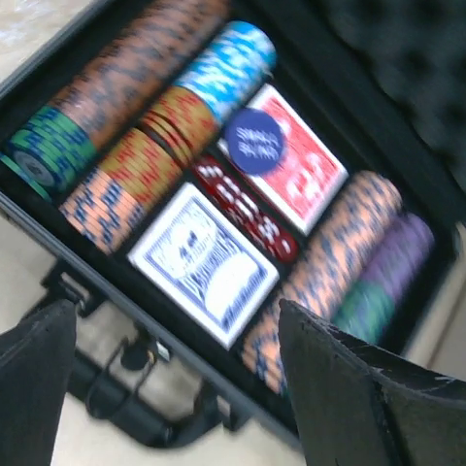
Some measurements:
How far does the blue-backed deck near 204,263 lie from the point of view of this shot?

10.9 in

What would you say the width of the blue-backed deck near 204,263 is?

2.6 in

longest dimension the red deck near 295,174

3.8 in

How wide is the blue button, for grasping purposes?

1.7 in

